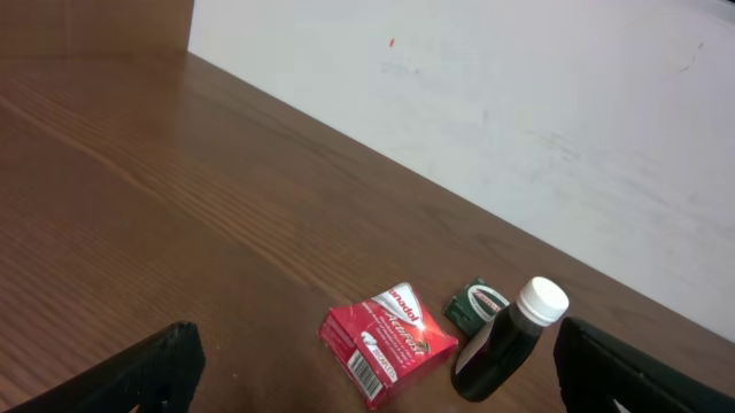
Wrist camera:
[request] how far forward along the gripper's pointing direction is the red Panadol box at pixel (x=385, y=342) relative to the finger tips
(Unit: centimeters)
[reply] approximately 12.7cm
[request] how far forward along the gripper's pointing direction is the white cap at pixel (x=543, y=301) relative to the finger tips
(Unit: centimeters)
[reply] approximately 13.2cm
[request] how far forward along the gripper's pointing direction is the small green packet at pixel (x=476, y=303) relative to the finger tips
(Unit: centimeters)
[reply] approximately 21.3cm
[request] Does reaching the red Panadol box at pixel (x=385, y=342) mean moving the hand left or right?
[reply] right
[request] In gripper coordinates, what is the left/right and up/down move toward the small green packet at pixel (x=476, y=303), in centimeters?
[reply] right: 10.3cm; down: 17.0cm
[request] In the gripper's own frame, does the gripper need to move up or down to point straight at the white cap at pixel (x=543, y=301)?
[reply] down
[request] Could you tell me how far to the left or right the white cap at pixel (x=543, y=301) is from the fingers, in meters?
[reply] right: 0.120m
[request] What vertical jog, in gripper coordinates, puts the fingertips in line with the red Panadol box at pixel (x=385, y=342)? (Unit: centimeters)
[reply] down: 13.2cm
